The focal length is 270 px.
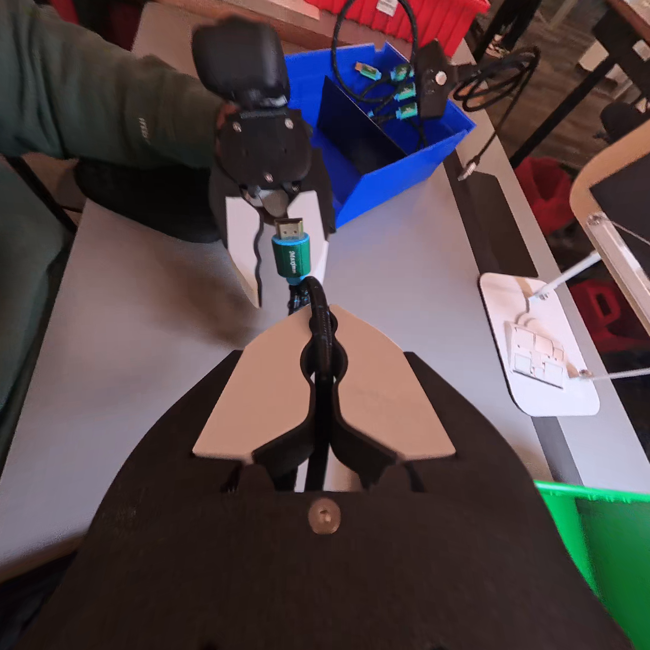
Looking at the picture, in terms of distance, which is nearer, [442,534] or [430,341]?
[442,534]

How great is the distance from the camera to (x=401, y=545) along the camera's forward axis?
0.046 m

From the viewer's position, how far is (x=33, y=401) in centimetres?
23.6

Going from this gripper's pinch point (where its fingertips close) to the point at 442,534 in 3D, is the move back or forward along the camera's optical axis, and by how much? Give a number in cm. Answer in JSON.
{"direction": "back", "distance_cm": 9.7}

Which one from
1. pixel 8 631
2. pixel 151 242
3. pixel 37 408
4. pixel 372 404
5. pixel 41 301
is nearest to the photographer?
pixel 372 404

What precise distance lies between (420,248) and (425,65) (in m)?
0.274

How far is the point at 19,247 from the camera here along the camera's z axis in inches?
10.26

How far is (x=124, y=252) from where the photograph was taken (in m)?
0.307

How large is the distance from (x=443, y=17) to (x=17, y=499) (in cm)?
105.8

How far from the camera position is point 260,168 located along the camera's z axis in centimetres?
21.6

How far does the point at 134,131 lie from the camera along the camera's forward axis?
0.936ft

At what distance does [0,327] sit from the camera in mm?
228

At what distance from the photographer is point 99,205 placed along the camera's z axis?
0.319 m

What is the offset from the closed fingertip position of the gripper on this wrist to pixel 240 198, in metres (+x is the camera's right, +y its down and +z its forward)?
(-0.069, -0.095, 0.080)

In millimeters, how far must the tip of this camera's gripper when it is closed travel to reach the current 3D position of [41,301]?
303

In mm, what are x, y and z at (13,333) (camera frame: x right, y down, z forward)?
(-268, 7, 235)

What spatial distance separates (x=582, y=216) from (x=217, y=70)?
0.407 meters

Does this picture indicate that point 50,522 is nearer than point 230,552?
No

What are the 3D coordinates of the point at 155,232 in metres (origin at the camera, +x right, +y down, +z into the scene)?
(-0.203, -0.110, 0.326)

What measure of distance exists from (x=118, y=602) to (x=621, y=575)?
0.494 meters

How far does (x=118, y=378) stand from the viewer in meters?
0.261

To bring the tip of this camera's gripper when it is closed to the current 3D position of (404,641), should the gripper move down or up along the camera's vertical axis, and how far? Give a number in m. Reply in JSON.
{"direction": "down", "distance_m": 0.051}

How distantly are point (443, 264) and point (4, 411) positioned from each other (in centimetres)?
53.6

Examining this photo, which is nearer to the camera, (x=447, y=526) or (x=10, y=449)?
(x=447, y=526)

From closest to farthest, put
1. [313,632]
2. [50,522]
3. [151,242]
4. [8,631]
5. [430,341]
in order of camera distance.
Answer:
1. [313,632]
2. [8,631]
3. [50,522]
4. [151,242]
5. [430,341]

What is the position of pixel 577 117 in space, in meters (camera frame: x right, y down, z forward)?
(2.685, -2.207, 2.898)

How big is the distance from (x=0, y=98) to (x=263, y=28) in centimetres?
31.3
